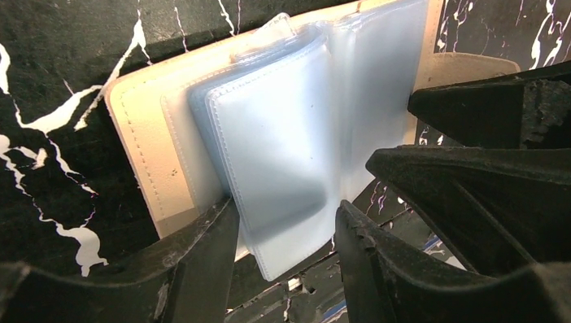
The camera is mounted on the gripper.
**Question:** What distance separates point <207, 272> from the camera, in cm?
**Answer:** 9.4

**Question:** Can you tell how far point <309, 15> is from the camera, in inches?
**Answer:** 5.2

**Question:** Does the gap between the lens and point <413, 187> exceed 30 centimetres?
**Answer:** no

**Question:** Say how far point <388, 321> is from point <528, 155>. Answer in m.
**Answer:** 0.085

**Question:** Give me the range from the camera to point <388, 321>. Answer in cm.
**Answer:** 6.6

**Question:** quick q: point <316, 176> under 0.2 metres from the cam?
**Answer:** yes

